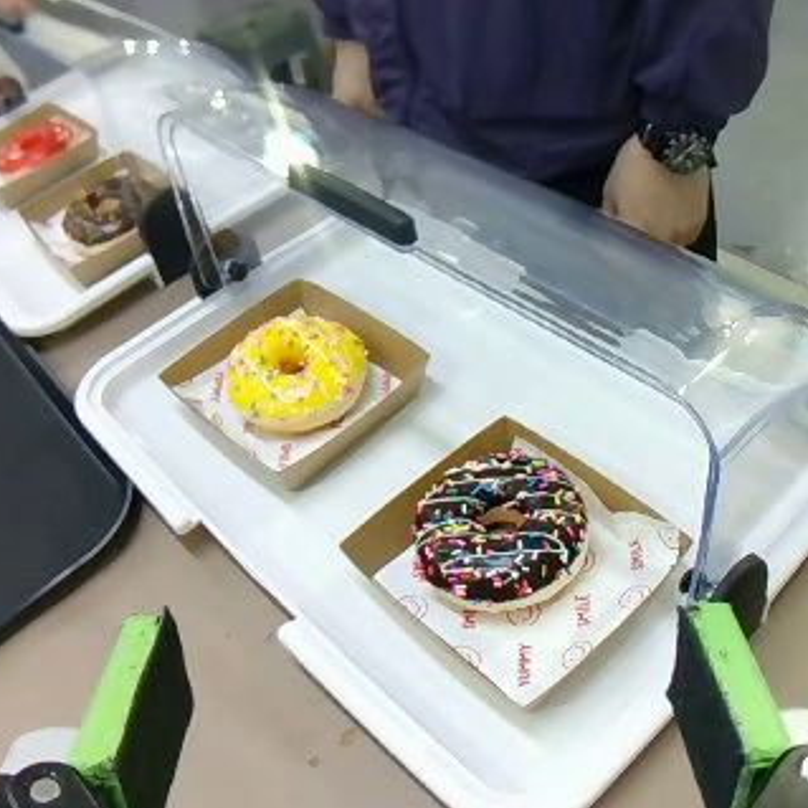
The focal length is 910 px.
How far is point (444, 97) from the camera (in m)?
0.806
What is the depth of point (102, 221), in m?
0.765
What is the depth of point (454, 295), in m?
0.678
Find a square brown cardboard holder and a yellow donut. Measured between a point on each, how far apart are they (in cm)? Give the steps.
Square brown cardboard holder: pixel (393, 348), depth ~ 60.4 cm
Yellow donut: pixel (297, 371), depth ~ 60.4 cm
Difference across the image ~ 6.7 cm
Depth difference = 60.4 - 60.4 = 0.0 cm
Total distance = sqrt(difference across the image**2 + depth difference**2) = sqrt(6.7**2 + 0.0**2) = 6.7 cm
